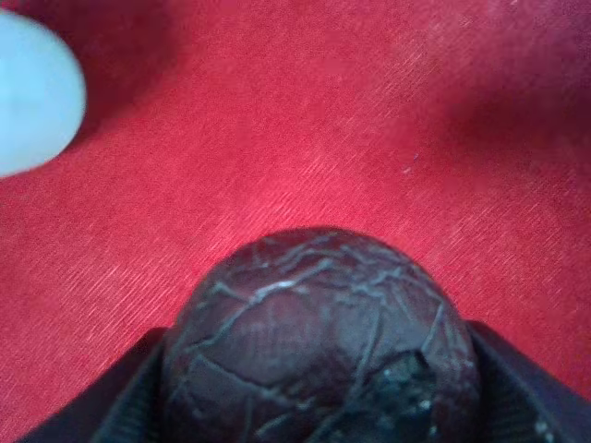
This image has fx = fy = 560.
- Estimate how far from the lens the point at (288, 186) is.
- 28.1 cm
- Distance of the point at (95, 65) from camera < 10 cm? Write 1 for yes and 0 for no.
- 0
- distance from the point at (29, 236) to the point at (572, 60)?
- 28.1 cm
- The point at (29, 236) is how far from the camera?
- 28.6 cm
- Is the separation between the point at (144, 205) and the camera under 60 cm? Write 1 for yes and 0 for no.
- 1
